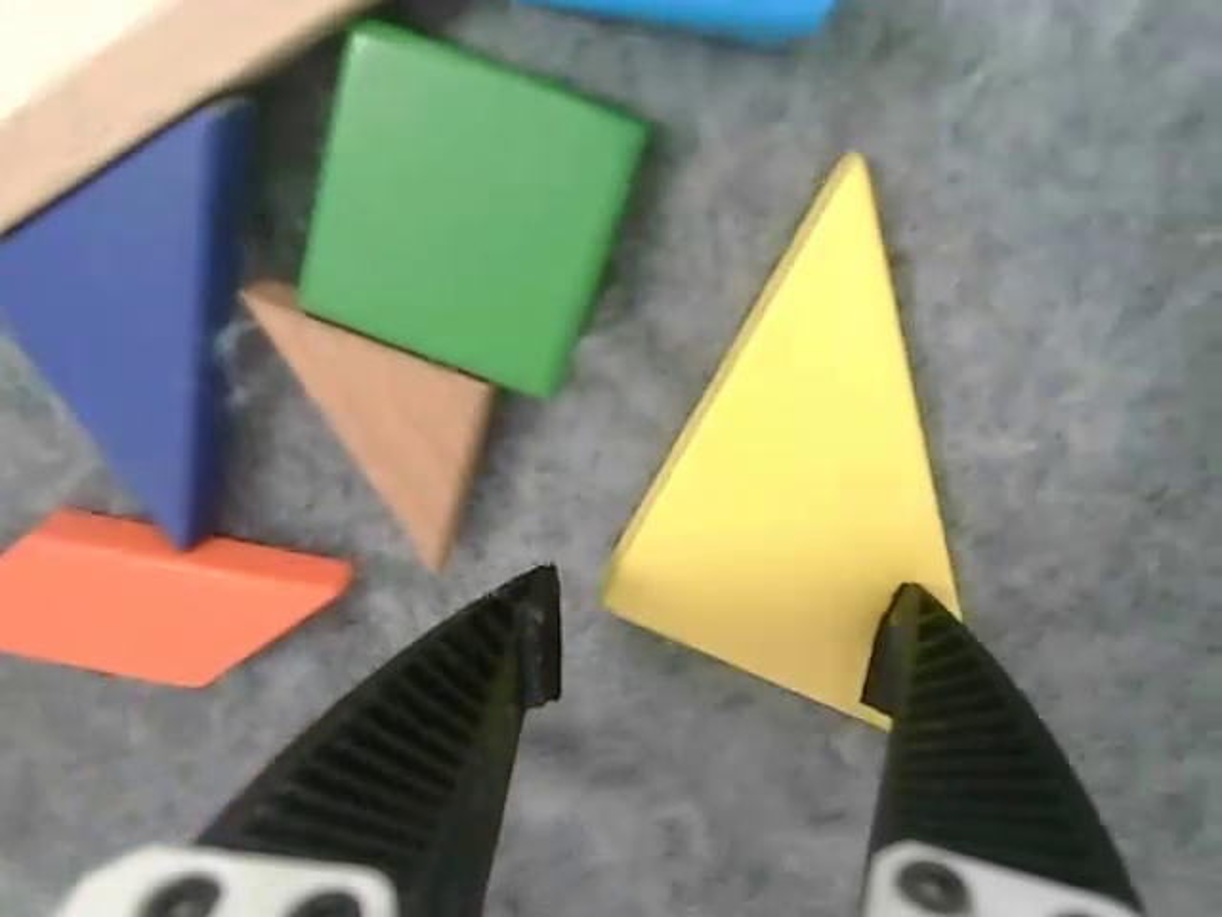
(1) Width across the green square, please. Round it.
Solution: Around 4 cm.
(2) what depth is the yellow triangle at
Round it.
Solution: Around 13 cm.
